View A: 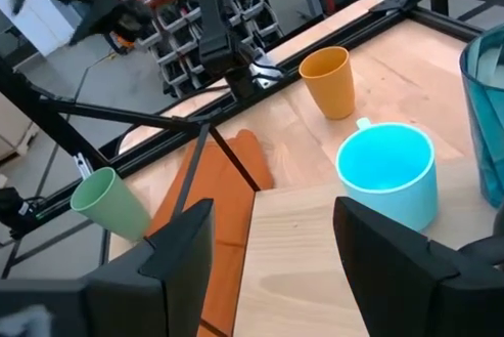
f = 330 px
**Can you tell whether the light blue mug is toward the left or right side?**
right

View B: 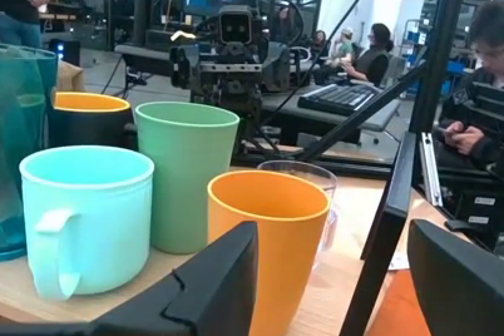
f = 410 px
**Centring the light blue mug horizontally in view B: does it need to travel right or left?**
right

